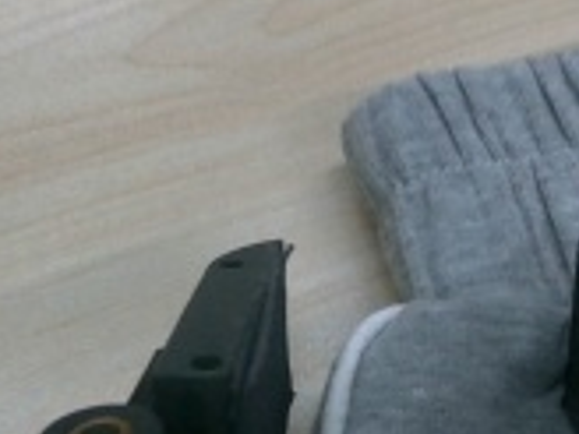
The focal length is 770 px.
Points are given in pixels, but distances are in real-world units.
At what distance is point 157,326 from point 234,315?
0.161 ft

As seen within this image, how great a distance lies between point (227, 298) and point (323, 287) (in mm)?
45

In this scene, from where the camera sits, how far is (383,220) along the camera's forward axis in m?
0.12

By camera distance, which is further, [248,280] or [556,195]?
[556,195]

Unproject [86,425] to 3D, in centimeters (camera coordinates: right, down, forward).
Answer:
(-1.8, 1.8, 6.8)

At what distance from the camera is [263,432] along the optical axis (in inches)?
3.26

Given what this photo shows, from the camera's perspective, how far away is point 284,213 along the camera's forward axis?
136mm

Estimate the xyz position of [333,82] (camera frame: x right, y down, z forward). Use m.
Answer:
(0.009, -0.026, 0.149)

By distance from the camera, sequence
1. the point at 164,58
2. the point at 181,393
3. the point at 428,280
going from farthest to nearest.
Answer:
the point at 164,58, the point at 428,280, the point at 181,393

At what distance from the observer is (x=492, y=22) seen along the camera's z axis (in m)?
0.16

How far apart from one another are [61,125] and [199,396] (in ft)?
0.28

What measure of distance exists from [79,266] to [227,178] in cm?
2.9

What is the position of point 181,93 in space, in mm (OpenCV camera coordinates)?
(-20, -23, 147)

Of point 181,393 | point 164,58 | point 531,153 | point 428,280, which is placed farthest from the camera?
point 164,58

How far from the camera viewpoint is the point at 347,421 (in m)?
0.09

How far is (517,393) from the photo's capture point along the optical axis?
0.10 m

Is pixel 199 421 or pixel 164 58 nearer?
pixel 199 421

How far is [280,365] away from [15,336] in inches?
2.08

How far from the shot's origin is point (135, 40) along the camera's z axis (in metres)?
0.15

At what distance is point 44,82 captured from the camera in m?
0.15

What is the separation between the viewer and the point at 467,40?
0.15 meters

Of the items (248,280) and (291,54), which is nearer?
(248,280)
